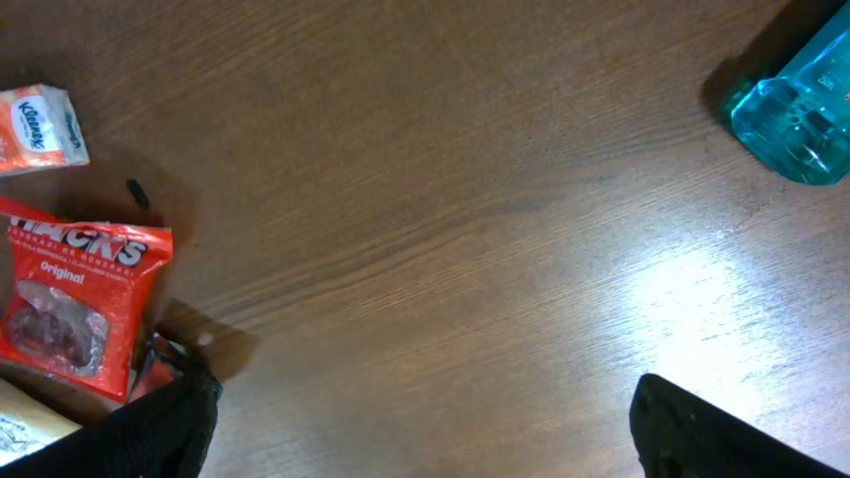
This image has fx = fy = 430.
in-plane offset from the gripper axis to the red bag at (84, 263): 24.2 centimeters to the left, then 7.2 centimeters down
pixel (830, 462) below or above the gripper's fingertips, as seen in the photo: below
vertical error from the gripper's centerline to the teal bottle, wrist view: 3.1 centimeters up
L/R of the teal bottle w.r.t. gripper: right
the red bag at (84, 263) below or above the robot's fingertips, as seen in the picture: above
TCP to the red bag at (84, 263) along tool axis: 19.6 centimeters
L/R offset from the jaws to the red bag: 24.2 centimeters to the left
